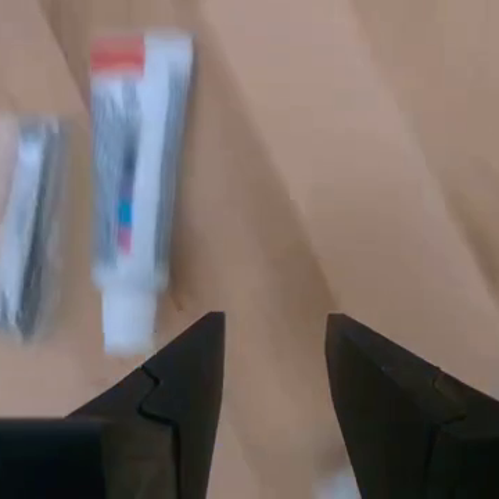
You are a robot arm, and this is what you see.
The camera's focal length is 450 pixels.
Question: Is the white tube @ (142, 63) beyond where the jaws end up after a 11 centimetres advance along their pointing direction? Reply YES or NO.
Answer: NO

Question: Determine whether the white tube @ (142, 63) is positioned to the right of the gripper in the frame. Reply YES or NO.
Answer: NO

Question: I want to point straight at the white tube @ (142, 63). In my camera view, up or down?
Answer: up

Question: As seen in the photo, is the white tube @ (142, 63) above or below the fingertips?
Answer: above

